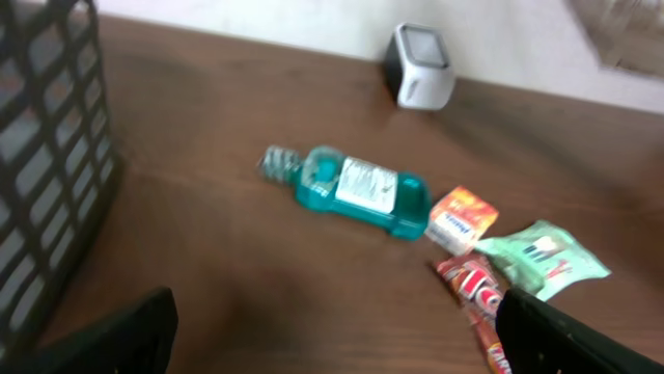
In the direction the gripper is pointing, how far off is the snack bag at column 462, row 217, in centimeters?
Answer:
22.9 centimeters
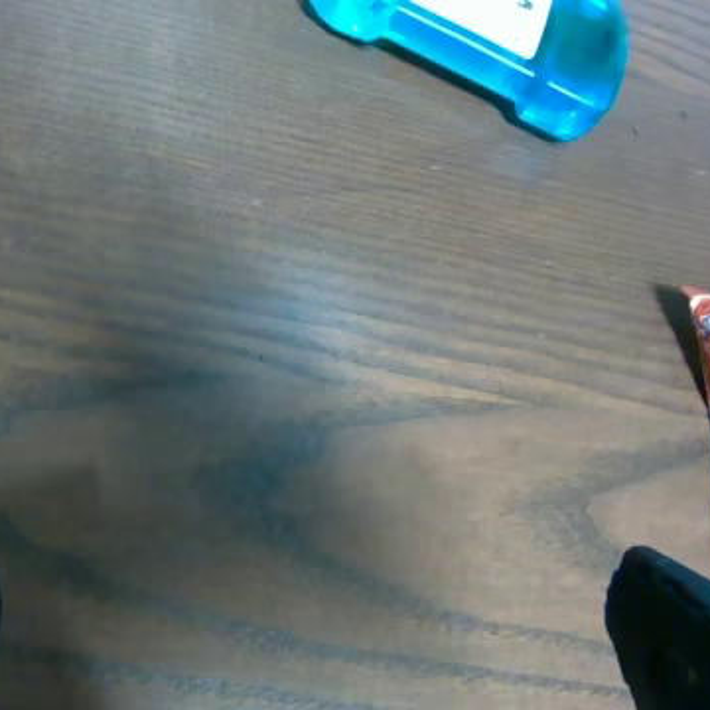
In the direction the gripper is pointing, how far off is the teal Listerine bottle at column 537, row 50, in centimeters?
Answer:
20.7 centimeters
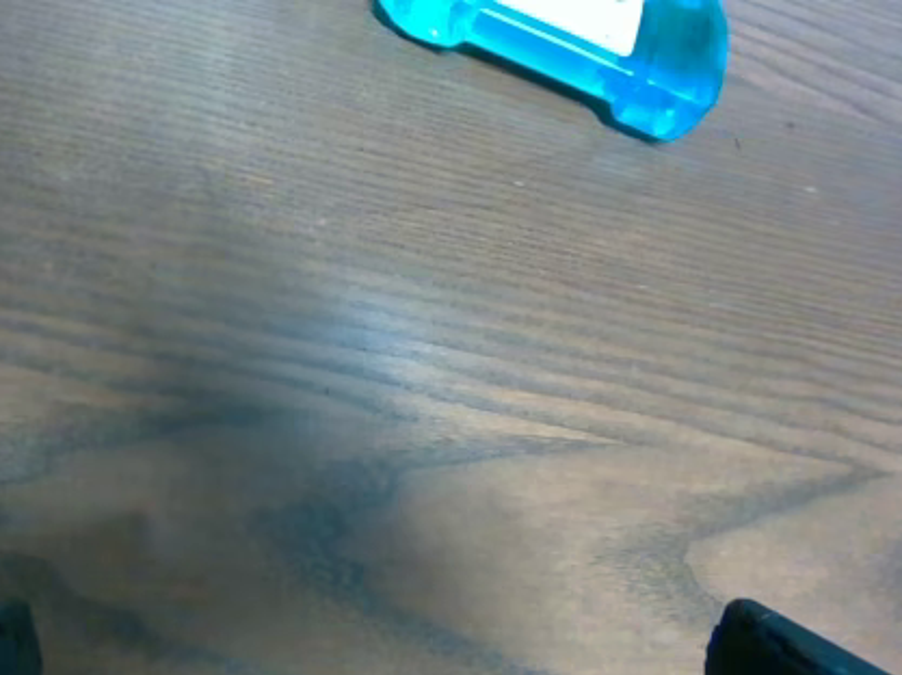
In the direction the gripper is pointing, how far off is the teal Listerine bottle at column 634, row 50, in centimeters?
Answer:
20.8 centimeters
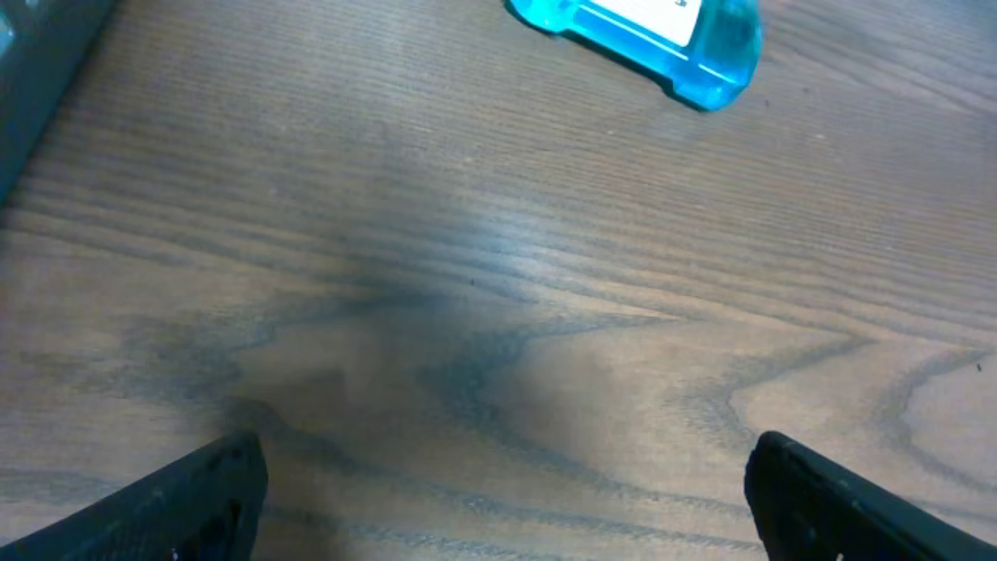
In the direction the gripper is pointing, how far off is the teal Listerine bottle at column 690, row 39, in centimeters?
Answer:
20.7 centimeters
